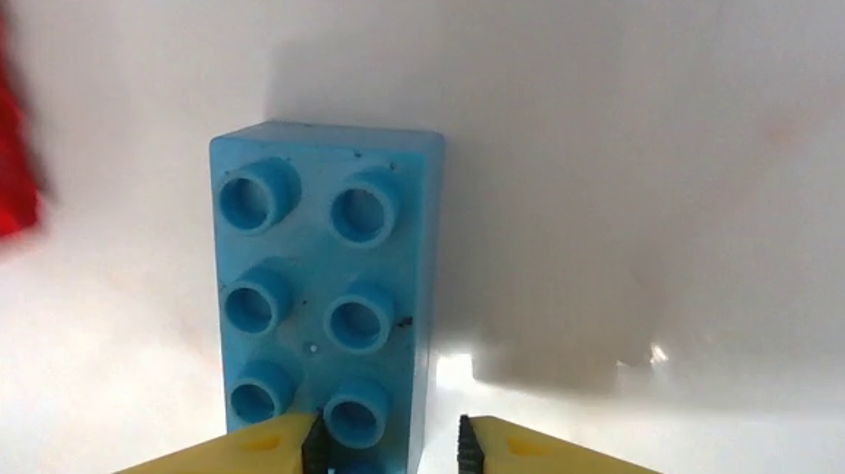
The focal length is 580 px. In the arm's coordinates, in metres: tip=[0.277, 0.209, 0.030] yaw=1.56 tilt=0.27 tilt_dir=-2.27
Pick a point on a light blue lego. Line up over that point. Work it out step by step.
Light blue lego: pixel (325, 208)
Where the gripper would land: (395, 442)
Offset right in the picture ≈ -0.008 m
Offset up in the picture ≈ 0.041 m
Picture right, in the arm's axes = (cos(yaw), sin(yaw)) = (cos(1.56), sin(1.56)) = (0.011, 1.000)
Picture up, in the arm's axes = (-sin(yaw), cos(yaw)) = (-1.000, 0.011)
Move = offset right × picture right + offset up × picture up = -0.008 × (0.011, 1.000) + 0.041 × (-1.000, 0.011) = (-0.041, -0.008) m
Target = tip + move = (0.277, 0.209) + (-0.041, -0.008) = (0.236, 0.201) m
Length of the move = √((-0.041)² + (-0.008)²) = 0.042 m
Lined up before the move (within 0.02 m)? 0.042 ≥ 0.02, so no
